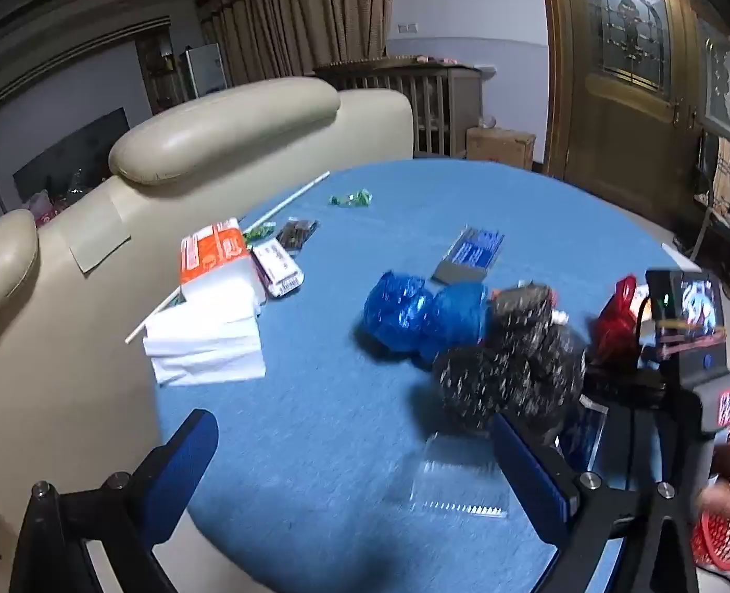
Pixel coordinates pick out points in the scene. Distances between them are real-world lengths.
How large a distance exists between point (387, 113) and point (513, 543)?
96.0 centimetres

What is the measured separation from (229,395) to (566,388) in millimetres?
282

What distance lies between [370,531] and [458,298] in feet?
0.622

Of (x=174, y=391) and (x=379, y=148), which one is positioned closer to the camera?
(x=174, y=391)

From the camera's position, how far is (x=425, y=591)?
141 mm

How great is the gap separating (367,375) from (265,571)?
19.2 cm

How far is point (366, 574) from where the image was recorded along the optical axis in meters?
0.155

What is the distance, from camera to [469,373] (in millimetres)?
208

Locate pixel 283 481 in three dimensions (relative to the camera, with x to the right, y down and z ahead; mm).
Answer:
(-62, 143, 212)

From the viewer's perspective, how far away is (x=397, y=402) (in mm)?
261

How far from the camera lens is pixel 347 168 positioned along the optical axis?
0.718m

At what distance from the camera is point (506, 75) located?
1.826 metres

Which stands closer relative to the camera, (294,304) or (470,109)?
(294,304)

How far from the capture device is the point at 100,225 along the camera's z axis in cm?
36.4

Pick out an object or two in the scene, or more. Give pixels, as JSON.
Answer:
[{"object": "red basket", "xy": [727, 526]}, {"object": "clear wrapper", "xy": [456, 479]}]

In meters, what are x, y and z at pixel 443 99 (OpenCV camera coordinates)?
(0.506, -1.253, 1.702)

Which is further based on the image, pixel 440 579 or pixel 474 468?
pixel 474 468

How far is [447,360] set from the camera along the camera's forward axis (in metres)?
0.226
